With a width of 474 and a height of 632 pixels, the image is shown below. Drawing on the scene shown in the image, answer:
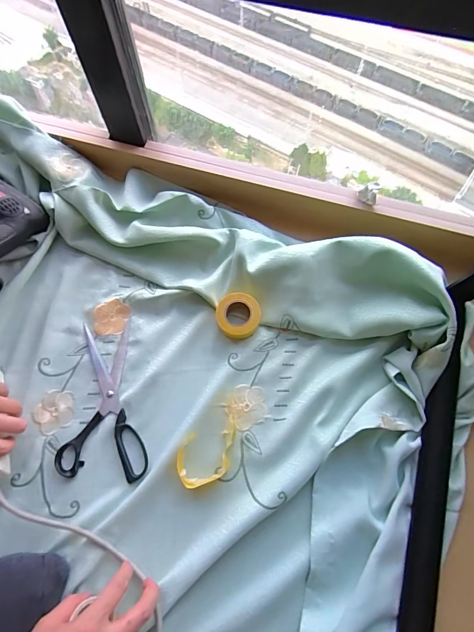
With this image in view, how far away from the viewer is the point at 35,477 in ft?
1.619

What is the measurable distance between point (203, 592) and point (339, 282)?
450 mm

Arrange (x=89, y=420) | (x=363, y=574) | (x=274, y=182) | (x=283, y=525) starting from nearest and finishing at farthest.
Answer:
(x=363, y=574)
(x=283, y=525)
(x=89, y=420)
(x=274, y=182)

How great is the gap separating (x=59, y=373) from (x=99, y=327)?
88 mm

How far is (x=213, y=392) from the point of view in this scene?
1.730 ft

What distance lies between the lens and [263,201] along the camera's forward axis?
64.2 cm

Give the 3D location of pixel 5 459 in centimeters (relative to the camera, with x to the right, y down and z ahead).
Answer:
(-28.4, 17.6, 44.9)

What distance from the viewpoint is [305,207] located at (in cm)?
62.1

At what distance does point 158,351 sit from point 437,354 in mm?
400

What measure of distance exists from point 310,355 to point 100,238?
0.392 m

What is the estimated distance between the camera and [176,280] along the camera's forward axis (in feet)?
1.950

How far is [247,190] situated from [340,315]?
26.5cm

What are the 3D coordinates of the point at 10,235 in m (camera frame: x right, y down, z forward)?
(-0.348, -0.124, 0.561)

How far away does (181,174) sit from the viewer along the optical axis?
0.640 m

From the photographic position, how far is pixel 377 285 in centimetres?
54.2

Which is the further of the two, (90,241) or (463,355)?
(90,241)

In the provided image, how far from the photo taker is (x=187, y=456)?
0.487 meters

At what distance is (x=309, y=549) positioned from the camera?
0.446 meters

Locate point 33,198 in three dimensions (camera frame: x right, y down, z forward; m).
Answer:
(-0.344, -0.199, 0.619)

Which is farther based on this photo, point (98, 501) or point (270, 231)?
point (270, 231)

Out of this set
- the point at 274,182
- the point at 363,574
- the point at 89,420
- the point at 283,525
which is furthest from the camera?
the point at 274,182

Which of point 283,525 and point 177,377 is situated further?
point 177,377

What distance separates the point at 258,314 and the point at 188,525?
29.8cm
